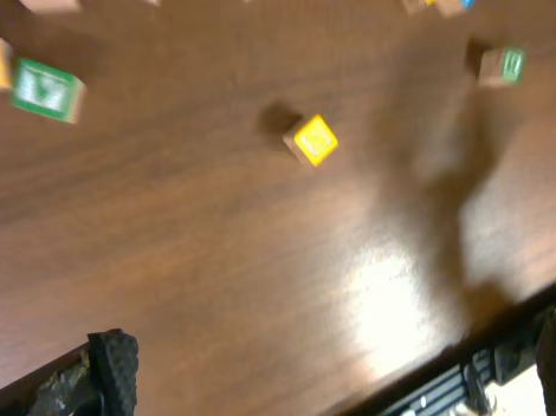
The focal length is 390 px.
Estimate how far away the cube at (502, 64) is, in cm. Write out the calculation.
Real size ~ 3.7 cm
Endpoints: (502, 49), (502, 85)
Size in pixels = 85 - 49 = 36 px
Distance = focal length * real size / size in pixels = 390 * 3.7 / 36 = 40.1 cm
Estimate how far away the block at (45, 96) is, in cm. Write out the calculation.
Real size ~ 3.0 cm
Endpoints: (40, 113), (54, 68)
Size in pixels = sqrt((54 - 40)**2 + (113 - 68)**2) = 47 px
Distance = focal length * real size / size in pixels = 390 * 3.0 / 47 = 24.9 cm
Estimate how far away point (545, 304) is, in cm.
55.5
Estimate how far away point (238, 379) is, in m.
0.369
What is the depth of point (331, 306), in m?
0.399
